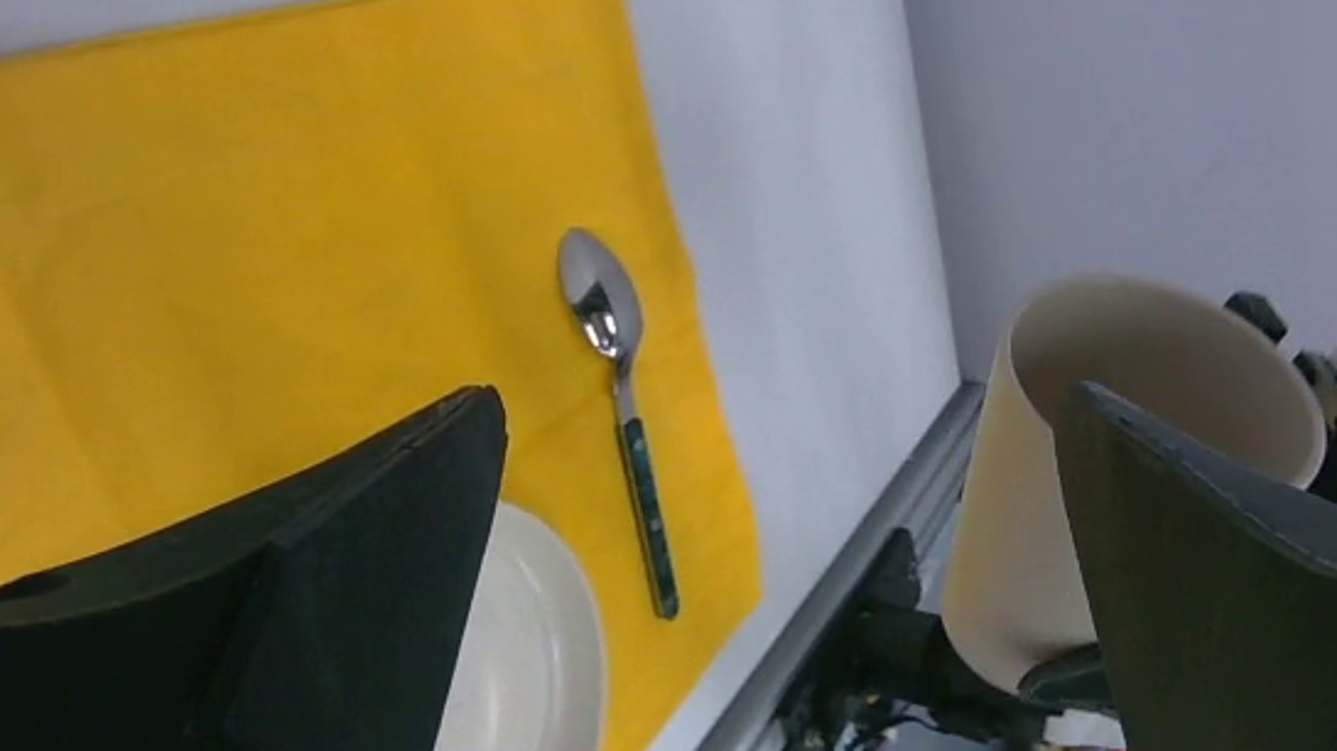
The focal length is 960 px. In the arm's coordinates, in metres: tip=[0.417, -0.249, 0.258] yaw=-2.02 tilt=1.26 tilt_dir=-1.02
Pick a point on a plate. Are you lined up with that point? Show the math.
Plate: pixel (518, 742)
Spot straight below the gripper: (77, 370)
Gap right in the image: about 0.171 m
Gap up in the image: about -0.164 m
Image right, in the arm's axes = (cos(yaw), sin(yaw)) = (cos(-2.02), sin(-2.02)) = (-0.434, -0.901)
Image up, in the arm's axes = (-sin(yaw), cos(yaw)) = (0.901, -0.434)
Move = gap right * image right + gap up * image up = 0.171 * (-0.434, -0.901) + (-0.164) * (0.901, -0.434) = (-0.222, -0.083) m
Target = tip + move = (0.417, -0.249) + (-0.222, -0.083) = (0.195, -0.332) m
Length of the move = sqrt((-0.222)^2 + (-0.083)^2) = 0.237 m
Lined up (within 0.02 m)? 0.237 >= 0.02, so no
